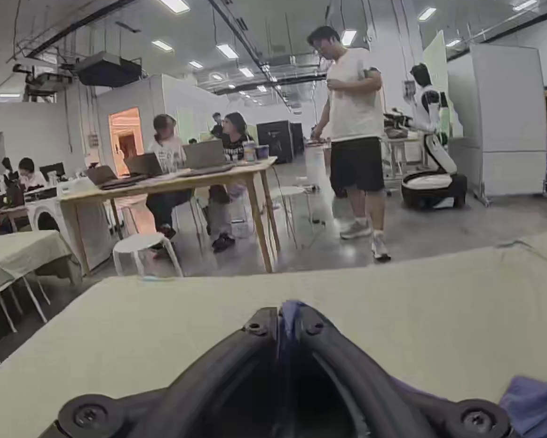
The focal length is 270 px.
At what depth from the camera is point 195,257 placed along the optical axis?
7.520 ft

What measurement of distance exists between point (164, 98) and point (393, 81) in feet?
17.725

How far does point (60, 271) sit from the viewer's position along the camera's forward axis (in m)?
1.488

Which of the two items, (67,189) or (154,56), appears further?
(154,56)

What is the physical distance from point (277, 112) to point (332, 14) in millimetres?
3269

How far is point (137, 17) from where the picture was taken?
5.044m

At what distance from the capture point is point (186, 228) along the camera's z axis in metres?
2.899

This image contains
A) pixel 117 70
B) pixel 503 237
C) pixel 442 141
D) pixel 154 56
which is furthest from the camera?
pixel 154 56

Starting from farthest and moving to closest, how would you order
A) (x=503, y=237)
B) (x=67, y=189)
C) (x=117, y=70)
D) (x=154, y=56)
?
(x=154, y=56)
(x=117, y=70)
(x=67, y=189)
(x=503, y=237)

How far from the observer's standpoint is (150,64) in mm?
6415

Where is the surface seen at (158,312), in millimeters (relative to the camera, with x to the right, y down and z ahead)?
(-331, 273, 703)

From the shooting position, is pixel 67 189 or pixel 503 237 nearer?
pixel 503 237

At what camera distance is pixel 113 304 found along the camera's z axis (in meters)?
0.754

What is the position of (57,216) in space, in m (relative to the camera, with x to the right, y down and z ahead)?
(-1.821, 0.020, 1.790)

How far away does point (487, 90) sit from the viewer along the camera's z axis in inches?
78.71

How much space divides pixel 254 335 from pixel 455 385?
478 mm

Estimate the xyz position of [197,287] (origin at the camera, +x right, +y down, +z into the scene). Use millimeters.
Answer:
(-244, 223, 826)

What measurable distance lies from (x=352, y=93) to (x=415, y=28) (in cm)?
465.4

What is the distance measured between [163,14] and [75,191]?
236.65 inches

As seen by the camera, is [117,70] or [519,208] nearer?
[519,208]

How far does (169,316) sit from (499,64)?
3.488 meters

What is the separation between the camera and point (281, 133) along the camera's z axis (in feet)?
24.640

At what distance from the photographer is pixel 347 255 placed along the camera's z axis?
1921mm
